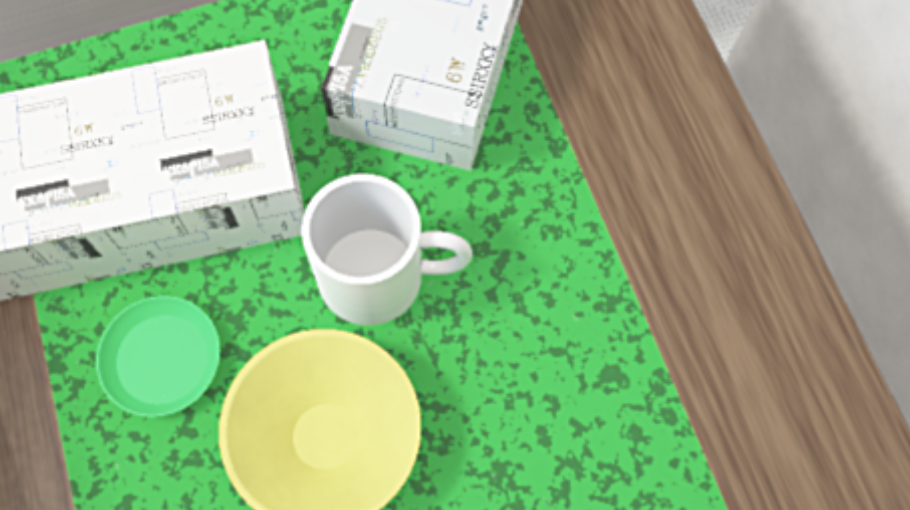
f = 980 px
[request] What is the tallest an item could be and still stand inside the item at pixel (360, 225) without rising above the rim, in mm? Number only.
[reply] 87
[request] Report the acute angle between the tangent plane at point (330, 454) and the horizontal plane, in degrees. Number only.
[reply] 1
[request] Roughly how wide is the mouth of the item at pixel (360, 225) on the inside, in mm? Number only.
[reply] 68
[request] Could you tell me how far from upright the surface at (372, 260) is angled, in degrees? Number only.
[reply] 90
